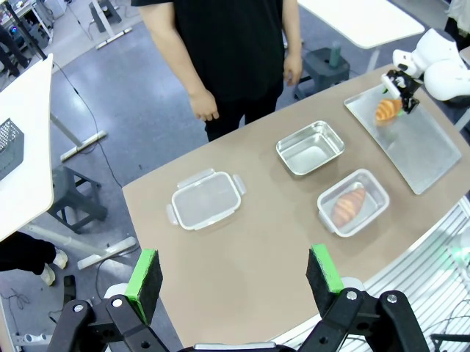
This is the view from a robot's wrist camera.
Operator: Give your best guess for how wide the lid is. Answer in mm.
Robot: 210 millimeters
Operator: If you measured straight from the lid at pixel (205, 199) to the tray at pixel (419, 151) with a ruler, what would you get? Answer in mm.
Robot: 729 millimeters
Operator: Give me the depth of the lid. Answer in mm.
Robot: 760 millimeters
